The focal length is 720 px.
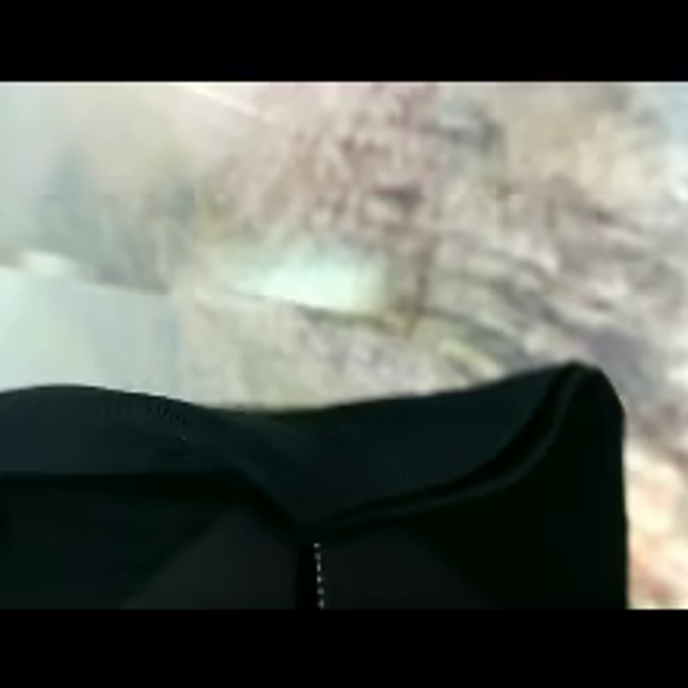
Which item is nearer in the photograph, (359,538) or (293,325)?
(359,538)

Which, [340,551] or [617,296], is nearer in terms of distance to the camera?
[340,551]

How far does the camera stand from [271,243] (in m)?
0.378

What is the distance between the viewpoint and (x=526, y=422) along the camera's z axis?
258 mm

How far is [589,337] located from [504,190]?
0.225 feet

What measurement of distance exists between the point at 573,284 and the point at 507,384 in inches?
1.65

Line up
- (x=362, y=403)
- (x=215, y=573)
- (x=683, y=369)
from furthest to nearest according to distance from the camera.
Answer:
(x=362, y=403) > (x=683, y=369) > (x=215, y=573)

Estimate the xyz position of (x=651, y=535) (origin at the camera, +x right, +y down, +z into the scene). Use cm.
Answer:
(9.4, 5.9, 22.5)

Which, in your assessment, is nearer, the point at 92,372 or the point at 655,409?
the point at 655,409

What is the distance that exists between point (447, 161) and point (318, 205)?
7.6 centimetres

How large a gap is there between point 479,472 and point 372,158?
154 mm

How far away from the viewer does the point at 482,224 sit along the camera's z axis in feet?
0.938

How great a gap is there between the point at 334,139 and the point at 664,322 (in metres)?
0.185

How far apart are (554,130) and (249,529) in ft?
0.637

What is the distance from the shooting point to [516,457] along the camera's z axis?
0.256 m

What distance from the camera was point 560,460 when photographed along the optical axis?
0.819ft

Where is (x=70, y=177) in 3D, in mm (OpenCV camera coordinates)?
(-221, -135, 580)

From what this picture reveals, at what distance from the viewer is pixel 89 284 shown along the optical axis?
52.9 cm

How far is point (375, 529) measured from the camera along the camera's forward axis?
0.493ft

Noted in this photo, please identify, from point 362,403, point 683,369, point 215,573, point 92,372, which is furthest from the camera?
point 92,372

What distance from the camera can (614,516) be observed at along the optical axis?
238mm

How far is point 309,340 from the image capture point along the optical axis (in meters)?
0.345

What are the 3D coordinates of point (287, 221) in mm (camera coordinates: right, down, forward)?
(-29, -63, 371)
